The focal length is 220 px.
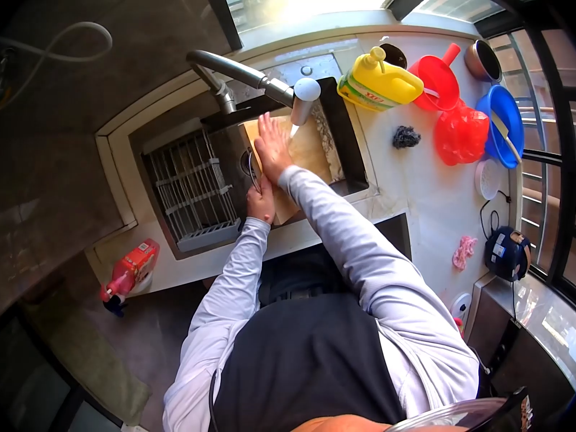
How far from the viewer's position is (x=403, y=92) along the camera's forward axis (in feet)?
1.21

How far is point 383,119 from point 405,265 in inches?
18.19

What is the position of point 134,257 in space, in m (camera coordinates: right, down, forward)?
(-0.439, 0.118, 0.517)

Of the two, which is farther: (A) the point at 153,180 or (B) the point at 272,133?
(A) the point at 153,180

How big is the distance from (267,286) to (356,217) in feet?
0.83

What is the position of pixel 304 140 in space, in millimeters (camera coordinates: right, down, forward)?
(47, -218, 616)

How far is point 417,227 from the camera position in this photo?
0.67m

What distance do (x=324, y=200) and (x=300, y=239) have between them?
264 millimetres

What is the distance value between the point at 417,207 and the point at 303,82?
2.038 ft

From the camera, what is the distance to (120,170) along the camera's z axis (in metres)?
0.57

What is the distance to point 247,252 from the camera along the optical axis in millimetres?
456

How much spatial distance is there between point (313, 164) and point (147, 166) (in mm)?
519

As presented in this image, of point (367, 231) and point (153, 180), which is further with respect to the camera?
point (153, 180)

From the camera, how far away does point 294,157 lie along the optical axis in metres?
0.59

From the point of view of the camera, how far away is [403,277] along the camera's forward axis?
299 millimetres

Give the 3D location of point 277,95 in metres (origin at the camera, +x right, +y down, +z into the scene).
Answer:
(-0.013, -0.154, 0.254)

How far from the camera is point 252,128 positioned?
46.1 cm

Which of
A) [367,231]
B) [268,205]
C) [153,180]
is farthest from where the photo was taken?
[153,180]

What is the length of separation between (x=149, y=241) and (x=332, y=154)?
721 mm

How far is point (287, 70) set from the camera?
0.53 metres

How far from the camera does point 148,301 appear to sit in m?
0.89

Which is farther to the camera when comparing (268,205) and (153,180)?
(153,180)

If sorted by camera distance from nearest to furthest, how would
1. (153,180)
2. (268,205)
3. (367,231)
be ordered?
(367,231) → (268,205) → (153,180)
